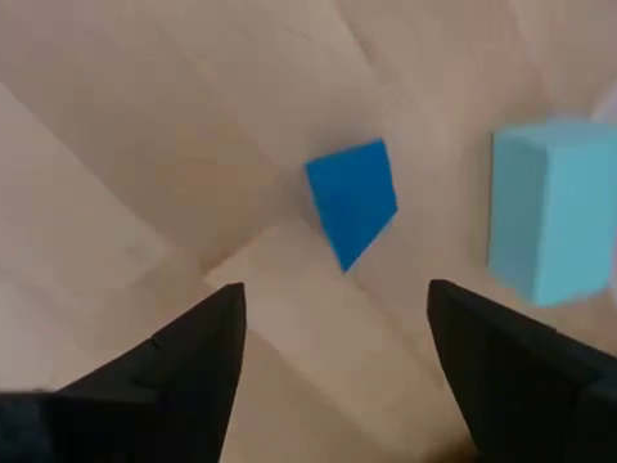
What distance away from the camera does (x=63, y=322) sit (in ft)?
0.506

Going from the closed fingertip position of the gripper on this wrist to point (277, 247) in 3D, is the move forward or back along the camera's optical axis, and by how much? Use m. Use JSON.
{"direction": "forward", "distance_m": 0.048}

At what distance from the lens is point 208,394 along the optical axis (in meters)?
0.075

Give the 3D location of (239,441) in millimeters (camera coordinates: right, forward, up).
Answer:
(-32, 194, -99)

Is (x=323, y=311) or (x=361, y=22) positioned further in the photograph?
(x=323, y=311)

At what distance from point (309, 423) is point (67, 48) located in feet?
0.589

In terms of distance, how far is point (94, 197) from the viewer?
5.42 inches

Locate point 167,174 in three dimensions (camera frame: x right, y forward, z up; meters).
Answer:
(-0.048, 0.139, 0.019)

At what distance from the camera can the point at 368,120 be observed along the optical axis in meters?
0.144

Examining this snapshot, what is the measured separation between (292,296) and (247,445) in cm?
8.4

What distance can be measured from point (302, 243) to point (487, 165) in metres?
0.077

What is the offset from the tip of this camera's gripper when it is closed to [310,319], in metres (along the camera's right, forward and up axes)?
(-0.007, 0.064, -0.019)

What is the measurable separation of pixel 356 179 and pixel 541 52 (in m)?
0.078

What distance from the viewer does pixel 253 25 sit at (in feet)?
0.411

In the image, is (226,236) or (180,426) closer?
(180,426)

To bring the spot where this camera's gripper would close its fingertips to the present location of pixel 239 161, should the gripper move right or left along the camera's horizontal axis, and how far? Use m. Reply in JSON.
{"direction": "left", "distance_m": 0.031}

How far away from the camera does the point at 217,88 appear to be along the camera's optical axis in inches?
5.15

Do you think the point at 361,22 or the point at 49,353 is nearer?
the point at 361,22

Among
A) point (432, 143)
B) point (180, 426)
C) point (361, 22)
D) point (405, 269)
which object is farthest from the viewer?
point (405, 269)

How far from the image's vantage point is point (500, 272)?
0.568 ft

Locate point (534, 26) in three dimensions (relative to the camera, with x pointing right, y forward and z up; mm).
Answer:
(76, 140, 69)

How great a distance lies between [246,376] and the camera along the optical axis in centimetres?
17.9

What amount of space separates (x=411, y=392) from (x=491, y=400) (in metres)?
0.134

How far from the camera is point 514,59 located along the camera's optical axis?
14.4 cm

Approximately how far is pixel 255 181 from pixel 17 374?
0.122m

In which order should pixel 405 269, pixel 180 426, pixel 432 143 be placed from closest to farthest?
pixel 180 426 → pixel 432 143 → pixel 405 269

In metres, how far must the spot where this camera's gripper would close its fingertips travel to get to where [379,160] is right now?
0.061
